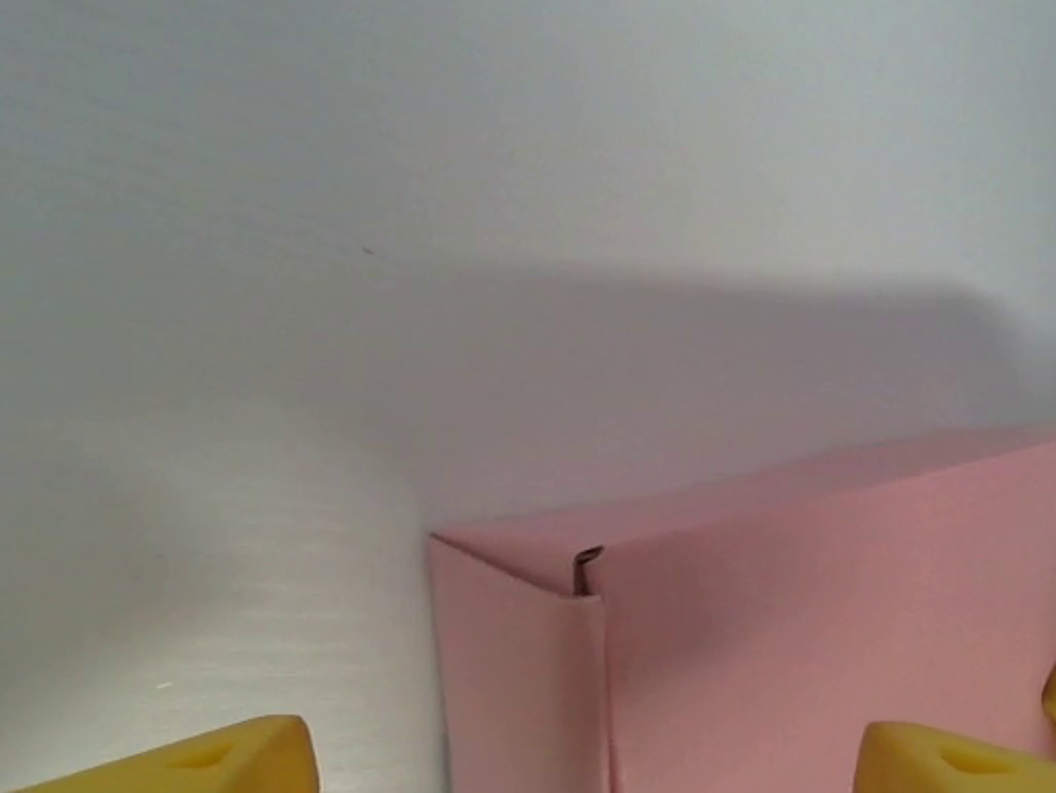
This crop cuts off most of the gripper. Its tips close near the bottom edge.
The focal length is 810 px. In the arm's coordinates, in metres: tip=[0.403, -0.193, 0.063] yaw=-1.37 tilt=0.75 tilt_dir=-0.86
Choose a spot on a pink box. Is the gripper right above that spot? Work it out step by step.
Pink box: at (667, 666)
Spot straight below the gripper: (506, 701)
Offset right in the image ≈ 0.017 m
Offset up in the image ≈ 0.005 m
Image right, in the arm's axes = (cos(yaw), sin(yaw)) = (cos(-1.37), sin(-1.37)) = (0.199, -0.980)
Image up, in the arm's axes = (-sin(yaw), cos(yaw)) = (0.980, 0.199)
Move = offset right · image right + offset up · image up = 0.017 · (0.199, -0.980) + 0.005 · (0.980, 0.199) = (0.008, -0.016) m
Goal = tip + move = (0.403, -0.193) + (0.008, -0.016) = (0.411, -0.209) m
Distance to move = √(0.008² + (-0.016)²) = 0.018 m
Lined up (within 0.02 m)? 0.018 < 0.02, so yes
